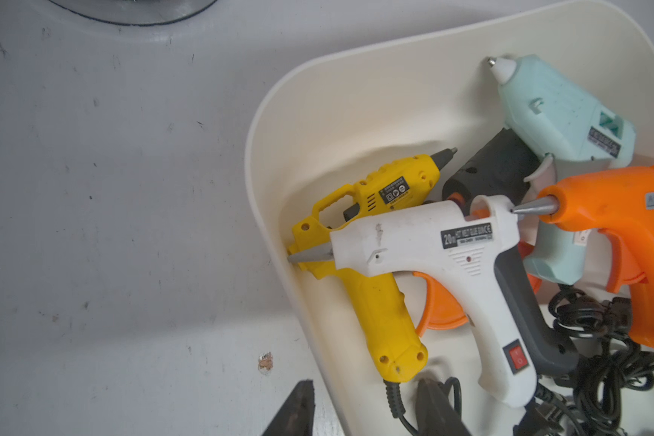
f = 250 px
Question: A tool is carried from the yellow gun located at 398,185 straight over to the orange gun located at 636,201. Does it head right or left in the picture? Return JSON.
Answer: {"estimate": "right"}

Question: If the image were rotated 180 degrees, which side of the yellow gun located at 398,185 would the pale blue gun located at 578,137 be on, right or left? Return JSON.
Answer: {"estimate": "left"}

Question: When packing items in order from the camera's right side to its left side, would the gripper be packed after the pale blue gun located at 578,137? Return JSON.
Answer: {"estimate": "yes"}

